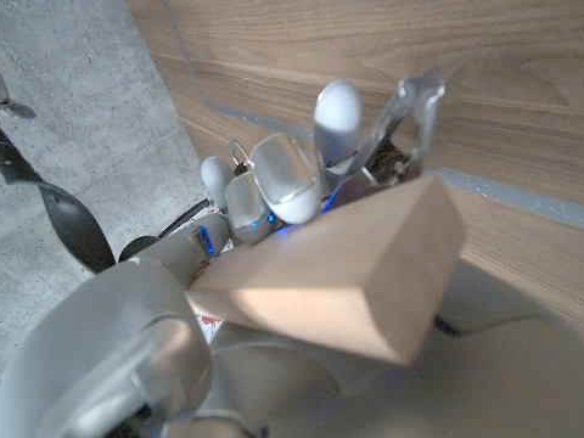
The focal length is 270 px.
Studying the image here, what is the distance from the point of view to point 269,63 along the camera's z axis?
0.395 metres

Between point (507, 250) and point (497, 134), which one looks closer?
point (497, 134)

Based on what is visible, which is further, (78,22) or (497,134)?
(78,22)

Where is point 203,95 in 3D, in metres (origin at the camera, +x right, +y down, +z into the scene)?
(-0.205, -0.261, 0.609)

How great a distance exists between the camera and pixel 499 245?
0.307 metres

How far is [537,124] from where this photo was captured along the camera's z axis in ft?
0.742

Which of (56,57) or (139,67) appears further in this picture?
(139,67)

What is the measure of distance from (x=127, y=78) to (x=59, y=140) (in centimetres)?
22.6

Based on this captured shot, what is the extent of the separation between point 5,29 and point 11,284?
56.6cm

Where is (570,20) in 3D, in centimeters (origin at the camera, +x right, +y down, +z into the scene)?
(16.5, -11.0, 18.6)

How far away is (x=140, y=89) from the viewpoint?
2.332ft

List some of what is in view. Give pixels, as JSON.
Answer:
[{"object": "belt", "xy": [62, 212]}]

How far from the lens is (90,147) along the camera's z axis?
672 millimetres

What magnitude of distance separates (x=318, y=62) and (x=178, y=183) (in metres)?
0.703

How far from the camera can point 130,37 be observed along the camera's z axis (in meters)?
0.655

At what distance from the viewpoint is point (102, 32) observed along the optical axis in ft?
2.005

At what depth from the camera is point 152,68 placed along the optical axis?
715 millimetres

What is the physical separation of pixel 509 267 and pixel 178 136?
0.841 m
